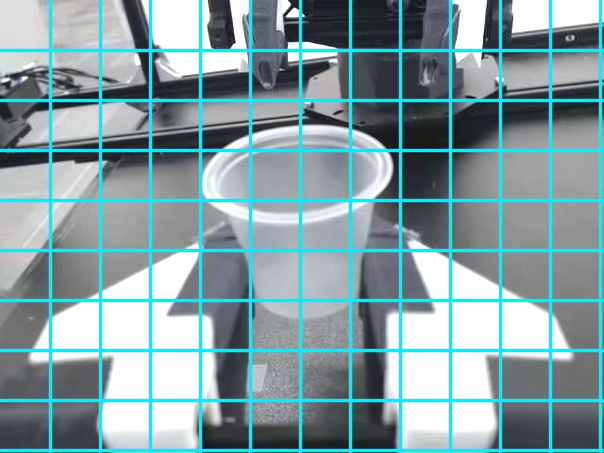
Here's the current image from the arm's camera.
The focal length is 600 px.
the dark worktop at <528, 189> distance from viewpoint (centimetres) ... 47.1
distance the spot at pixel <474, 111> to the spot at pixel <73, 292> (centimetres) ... 39.7
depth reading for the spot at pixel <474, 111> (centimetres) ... 57.8
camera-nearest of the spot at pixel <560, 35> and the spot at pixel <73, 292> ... spot at pixel <73, 292>
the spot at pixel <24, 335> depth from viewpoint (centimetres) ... 42.4
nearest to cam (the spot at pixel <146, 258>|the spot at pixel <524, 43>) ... spot at pixel <146, 258>
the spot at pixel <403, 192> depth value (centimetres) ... 49.9
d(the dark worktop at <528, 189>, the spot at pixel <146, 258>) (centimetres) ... 30.8
